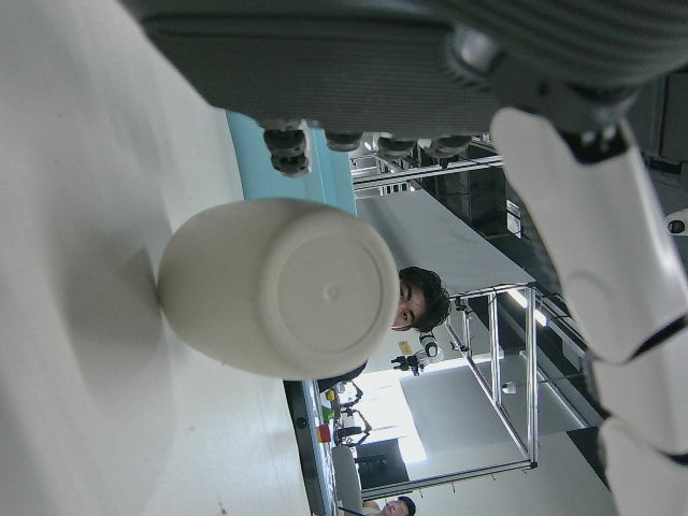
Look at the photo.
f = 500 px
### How wide is the beige cup from the gripper's point of view? Roughly is fine.
Around 7 cm.

### So how far away from us is the beige cup in this picture? Roughly is fine.
Around 19 cm.

### Let me know the length of the beige cup. Roughly is fine.
Around 11 cm.

